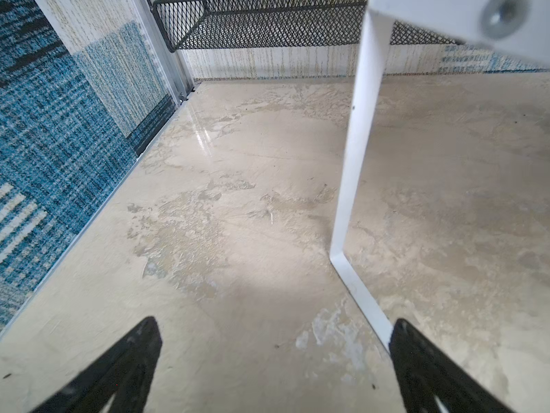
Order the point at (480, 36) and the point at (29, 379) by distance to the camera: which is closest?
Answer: The point at (480, 36) is closest.
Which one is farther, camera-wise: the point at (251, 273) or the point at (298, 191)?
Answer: It would be the point at (298, 191).
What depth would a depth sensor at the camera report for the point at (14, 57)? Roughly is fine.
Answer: Estimated at 9 inches.
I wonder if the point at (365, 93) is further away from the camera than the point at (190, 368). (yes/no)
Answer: No
